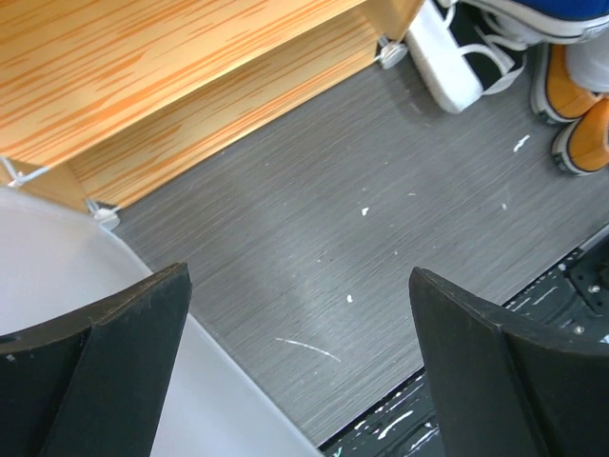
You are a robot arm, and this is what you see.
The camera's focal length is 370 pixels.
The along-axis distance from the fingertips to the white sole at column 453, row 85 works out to 30.3cm.
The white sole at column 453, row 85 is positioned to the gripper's right.
